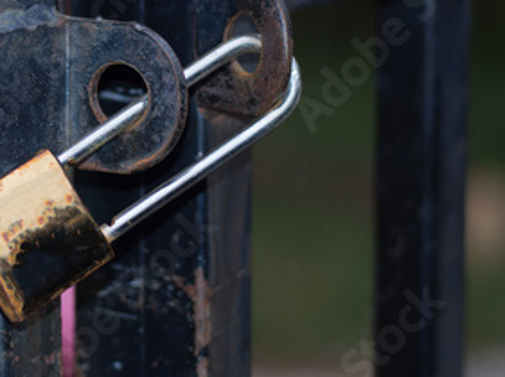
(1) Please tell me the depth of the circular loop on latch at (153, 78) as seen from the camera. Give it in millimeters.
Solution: 616 millimeters
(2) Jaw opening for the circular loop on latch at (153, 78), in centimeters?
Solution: 5 centimeters
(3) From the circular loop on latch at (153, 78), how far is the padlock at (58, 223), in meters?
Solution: 0.06 meters
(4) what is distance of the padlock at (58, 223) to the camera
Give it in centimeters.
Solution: 61 centimeters
